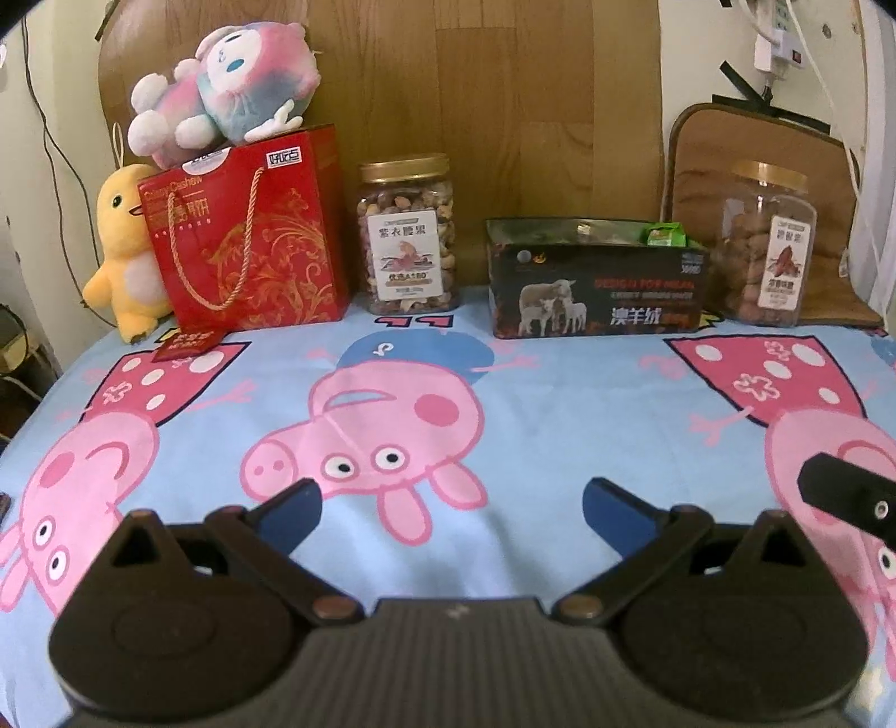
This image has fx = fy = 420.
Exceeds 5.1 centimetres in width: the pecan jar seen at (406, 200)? Yes
